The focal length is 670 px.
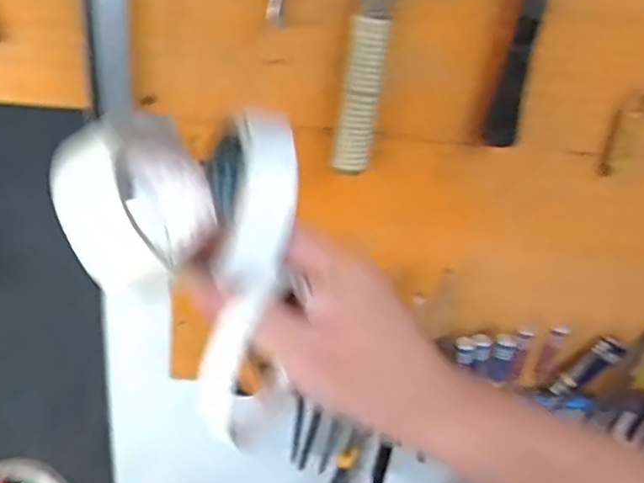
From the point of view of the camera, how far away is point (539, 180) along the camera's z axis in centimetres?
67.6

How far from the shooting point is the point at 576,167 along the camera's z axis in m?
0.68

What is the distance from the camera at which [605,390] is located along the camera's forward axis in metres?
0.81

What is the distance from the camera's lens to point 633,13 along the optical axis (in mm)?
596

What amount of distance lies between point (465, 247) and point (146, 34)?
0.38 m

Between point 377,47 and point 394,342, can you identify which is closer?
point 394,342

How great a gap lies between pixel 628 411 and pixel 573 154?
1.188 ft

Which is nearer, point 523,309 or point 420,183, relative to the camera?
point 420,183

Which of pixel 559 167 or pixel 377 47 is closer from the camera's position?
pixel 377 47

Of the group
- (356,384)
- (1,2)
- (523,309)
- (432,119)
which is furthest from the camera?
(523,309)

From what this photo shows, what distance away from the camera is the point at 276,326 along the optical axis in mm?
339

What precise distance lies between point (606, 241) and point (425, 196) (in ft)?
0.71

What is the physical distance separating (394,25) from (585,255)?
0.35 meters

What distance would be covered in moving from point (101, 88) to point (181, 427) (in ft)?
1.61

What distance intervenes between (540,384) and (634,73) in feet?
1.19

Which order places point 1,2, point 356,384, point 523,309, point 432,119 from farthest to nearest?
point 523,309 → point 432,119 → point 1,2 → point 356,384

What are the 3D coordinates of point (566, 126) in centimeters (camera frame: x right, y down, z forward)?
(22.7, -10.8, 64.2)

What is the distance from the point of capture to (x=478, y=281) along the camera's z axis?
74.0 cm

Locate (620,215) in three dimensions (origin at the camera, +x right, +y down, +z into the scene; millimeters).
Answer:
(308, -27, 719)

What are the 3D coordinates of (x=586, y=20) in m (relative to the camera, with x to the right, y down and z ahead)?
(0.225, -0.190, 0.590)

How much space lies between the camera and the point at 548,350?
75.2 cm

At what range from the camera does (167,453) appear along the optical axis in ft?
2.92

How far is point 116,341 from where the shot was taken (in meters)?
0.80
